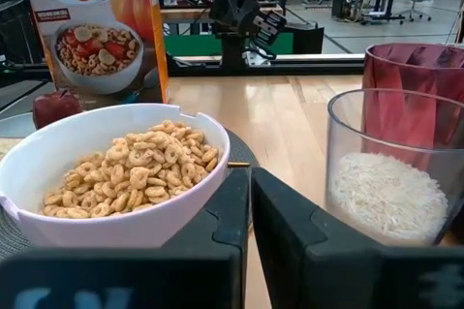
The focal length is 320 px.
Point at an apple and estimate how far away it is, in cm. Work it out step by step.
Pixel: (57, 105)
Edge pixels: (33, 114), (76, 97)
Size in the image = √((76 − 33)² + (114 − 97)²) = 46 px
Physical size ≈ 5.5 cm
Distance from the camera = focal length × physical size / size in the image = 320 × 5.5 / 46 = 38.3 cm
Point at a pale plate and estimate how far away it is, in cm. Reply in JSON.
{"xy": [16, 126], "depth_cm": 47.1}
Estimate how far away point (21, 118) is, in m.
0.488
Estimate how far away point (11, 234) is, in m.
0.301
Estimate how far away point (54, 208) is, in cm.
26.2
